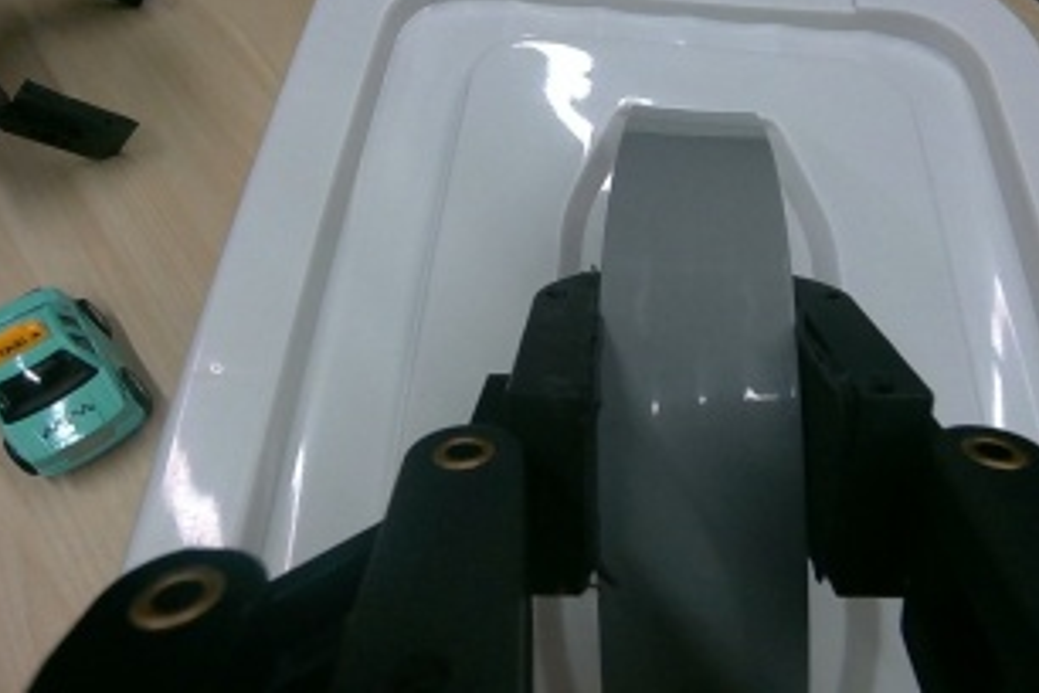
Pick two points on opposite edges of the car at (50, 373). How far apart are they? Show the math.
Physical size ≈ 6.0 cm
Edges: (10, 301), (96, 455)
Apparent size = √((96 - 10)² + (455 - 301)²) = 176 px
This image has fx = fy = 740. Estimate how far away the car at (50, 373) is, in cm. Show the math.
Distance from the camera = focal length · physical size / apparent size = 740 · 6.0 / 176 = 25.2 cm
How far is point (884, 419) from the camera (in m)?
0.078
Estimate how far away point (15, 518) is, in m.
0.242
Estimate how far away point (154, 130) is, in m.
0.324
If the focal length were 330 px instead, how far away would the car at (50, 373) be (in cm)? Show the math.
Distance from the camera = focal length · physical size / apparent size = 330 · 6.0 / 176 = 11.2 cm
